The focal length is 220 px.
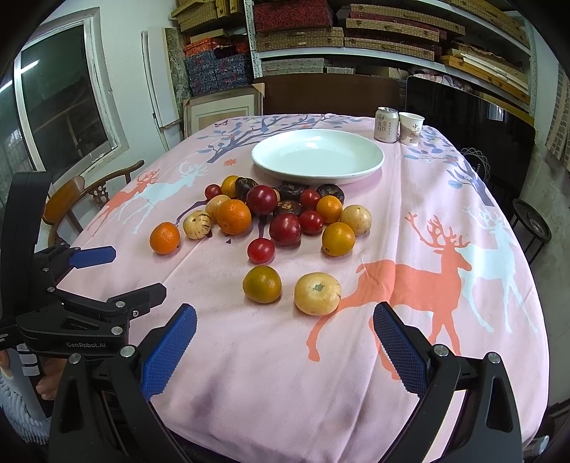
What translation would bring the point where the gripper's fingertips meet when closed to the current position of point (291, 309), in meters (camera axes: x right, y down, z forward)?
(0.004, 0.029, 0.080)

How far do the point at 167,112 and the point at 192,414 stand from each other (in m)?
1.758

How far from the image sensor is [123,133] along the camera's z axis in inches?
38.83

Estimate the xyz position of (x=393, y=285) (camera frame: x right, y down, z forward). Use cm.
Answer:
(11.4, 4.5, 21.2)

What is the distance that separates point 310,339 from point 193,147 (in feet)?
2.006

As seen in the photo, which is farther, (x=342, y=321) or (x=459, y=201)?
(x=459, y=201)

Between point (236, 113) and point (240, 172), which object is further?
point (236, 113)

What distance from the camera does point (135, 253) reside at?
28.3 cm

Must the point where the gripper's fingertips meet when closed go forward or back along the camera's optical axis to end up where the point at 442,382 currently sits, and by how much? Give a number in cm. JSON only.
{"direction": "back", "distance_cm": 8.2}

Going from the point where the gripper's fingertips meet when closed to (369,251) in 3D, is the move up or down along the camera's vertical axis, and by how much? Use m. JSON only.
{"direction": "up", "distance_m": 0.027}

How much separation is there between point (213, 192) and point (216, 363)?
0.872ft

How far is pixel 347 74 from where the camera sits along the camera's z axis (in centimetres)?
95.2

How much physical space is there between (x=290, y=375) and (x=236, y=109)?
4.901ft

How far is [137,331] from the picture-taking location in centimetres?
19.1

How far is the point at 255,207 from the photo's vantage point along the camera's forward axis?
0.279m

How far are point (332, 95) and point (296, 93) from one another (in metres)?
0.218

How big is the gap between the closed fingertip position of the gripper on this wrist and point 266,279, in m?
0.075

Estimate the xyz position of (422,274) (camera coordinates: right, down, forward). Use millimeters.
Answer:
(158, 36, 218)

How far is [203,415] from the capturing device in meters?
0.133

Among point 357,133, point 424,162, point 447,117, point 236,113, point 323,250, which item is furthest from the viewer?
point 236,113

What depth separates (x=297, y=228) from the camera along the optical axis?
0.253 meters

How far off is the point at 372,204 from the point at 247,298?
0.226 meters

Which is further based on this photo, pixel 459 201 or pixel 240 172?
pixel 240 172

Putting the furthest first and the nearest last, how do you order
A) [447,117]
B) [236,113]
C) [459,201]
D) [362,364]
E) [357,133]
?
1. [236,113]
2. [447,117]
3. [357,133]
4. [459,201]
5. [362,364]

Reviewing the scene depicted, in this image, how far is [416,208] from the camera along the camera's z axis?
28.9cm

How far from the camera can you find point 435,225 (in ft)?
0.874

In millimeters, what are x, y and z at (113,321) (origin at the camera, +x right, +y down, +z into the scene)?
(-104, 47, 95)
